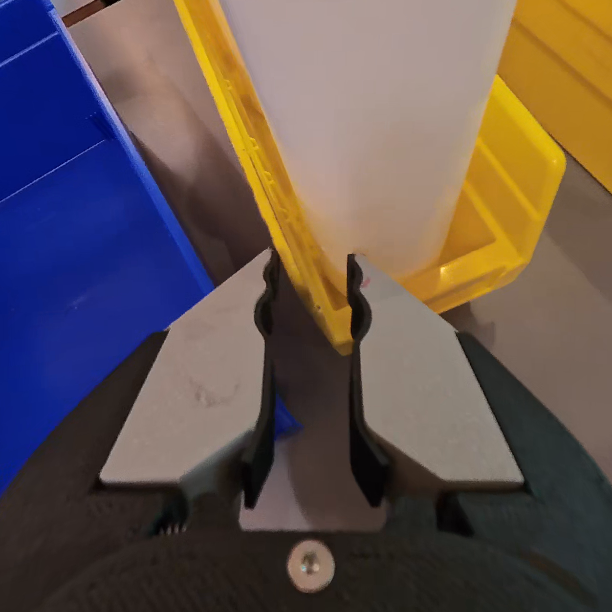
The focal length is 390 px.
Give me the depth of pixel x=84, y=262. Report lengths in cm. 28.5 centimeters
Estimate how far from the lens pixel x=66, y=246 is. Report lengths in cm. 29.2 centimeters
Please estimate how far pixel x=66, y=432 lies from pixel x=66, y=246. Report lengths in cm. 26.6 centimeters
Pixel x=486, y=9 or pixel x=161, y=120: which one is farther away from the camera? pixel x=161, y=120
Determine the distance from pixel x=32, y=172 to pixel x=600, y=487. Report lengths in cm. 38.9 centimeters
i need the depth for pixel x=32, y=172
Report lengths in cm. 31.3 centimeters
